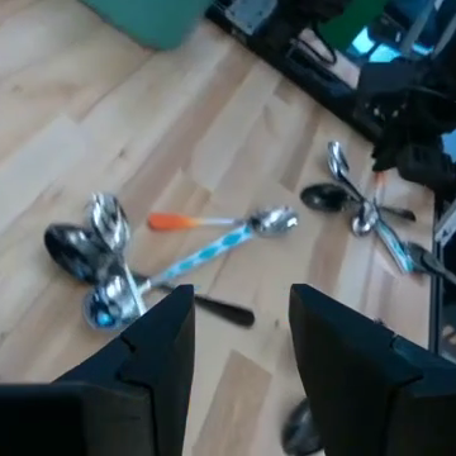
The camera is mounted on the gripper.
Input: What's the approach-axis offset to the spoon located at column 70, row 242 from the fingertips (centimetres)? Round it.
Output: Roughly 21 cm.
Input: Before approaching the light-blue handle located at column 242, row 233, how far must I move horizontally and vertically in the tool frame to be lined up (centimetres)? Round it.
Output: Right by 3 cm; down by 9 cm.
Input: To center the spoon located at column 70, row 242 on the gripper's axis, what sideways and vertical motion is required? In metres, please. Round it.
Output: Left by 0.12 m; down by 0.06 m.
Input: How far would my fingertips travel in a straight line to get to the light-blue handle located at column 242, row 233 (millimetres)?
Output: Roughly 328 mm.
